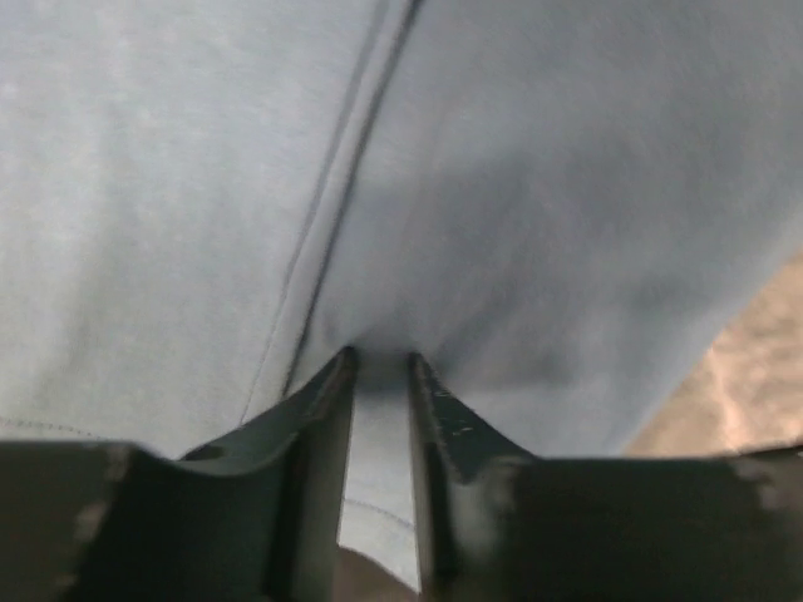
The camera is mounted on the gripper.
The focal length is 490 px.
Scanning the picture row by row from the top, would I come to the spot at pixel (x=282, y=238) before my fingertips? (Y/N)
Y.
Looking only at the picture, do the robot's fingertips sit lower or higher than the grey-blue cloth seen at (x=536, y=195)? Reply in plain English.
In the picture, the robot's fingertips appear lower than the grey-blue cloth seen at (x=536, y=195).
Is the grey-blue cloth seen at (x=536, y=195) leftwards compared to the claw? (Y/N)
N
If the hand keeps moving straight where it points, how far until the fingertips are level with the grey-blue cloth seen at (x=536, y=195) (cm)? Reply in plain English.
About 2.1cm.
